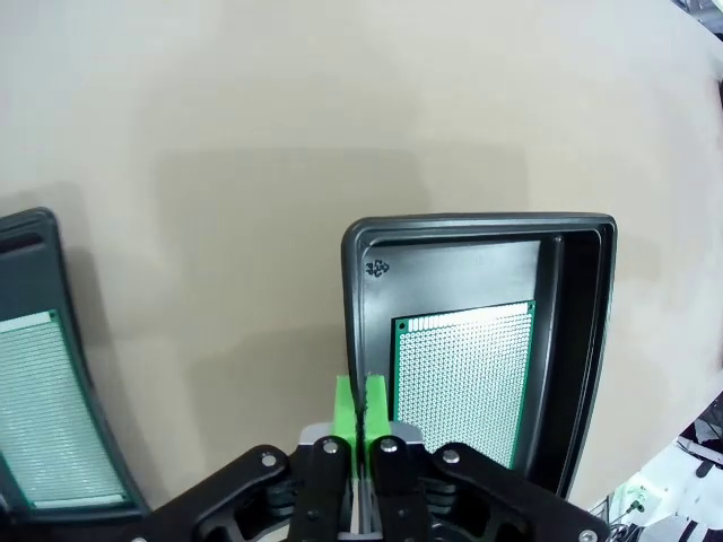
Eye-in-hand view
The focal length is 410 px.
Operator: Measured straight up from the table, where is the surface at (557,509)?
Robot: 16.0 cm
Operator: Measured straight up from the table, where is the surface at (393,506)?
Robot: 14.1 cm
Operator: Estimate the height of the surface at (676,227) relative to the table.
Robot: 0.0 cm
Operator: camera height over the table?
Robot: 20.9 cm
